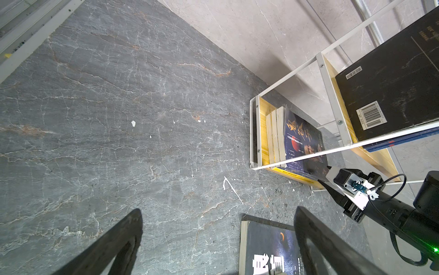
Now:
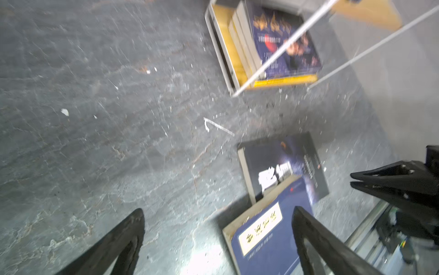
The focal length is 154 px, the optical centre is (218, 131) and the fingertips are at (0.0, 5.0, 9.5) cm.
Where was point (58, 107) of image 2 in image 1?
[130, 118]
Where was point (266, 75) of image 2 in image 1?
[286, 167]
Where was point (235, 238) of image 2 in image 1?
out of view
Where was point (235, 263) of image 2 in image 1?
out of view
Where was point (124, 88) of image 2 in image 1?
[179, 125]
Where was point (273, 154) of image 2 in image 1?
[271, 241]
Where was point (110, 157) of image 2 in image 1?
[145, 174]
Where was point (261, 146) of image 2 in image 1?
[263, 227]
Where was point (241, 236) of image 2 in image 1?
out of view
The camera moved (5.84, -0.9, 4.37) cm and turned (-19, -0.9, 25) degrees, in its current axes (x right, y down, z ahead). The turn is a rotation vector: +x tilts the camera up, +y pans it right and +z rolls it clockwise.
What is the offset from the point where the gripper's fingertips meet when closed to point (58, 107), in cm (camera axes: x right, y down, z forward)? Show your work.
Match in image 1: (130, 118)
Lens distortion: small
With the camera's turn undone = (130, 118) rotated by (19, 0.9, -25) degrees = (121, 106)
Parallax in x = 121 - 58 = 63 px
Pixels from centre = 121 - 218 = -97 px
Depth = (focal length · move right - pixels from centre · move ahead) / parallax = (154 · 5.84 - (-97) · 4.37) / 63 = (899.36 - (-423.89)) / 63 = 1323.25 / 63 = 21.0 cm
Right of the camera ≈ -22.1 cm
Down from the camera ≈ -3.0 cm
Offset = (right, down, depth) - fingertips = (-22.1, -3.0, 21.0) - (0.0, 5.0, 9.5) = (-22.1, -8.0, 11.5) cm
Would the fingertips close on that exact spot? no
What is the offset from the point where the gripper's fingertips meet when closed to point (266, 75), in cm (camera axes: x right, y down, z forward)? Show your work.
Match in image 1: (286, 167)
Lens distortion: small
With the camera's turn undone = (286, 167) rotated by (19, 0.9, -25) degrees = (287, 84)
Parallax in x = 287 - 266 = 21 px
Pixels from centre = 287 - 218 = 69 px
Depth = (focal length · move right - pixels from centre · move ahead) / parallax = (154 · 5.84 - 69 · 4.37) / 21 = (899.36 - 301.53) / 21 = 597.83 / 21 = 28.5 cm
Right of the camera ≈ 8.8 cm
Down from the camera ≈ -9.7 cm
Offset = (right, down, depth) - fingertips = (8.8, -9.7, 28.5) - (0.0, 5.0, 9.5) = (8.8, -14.7, 19.0) cm
Would the fingertips close on that exact spot? no
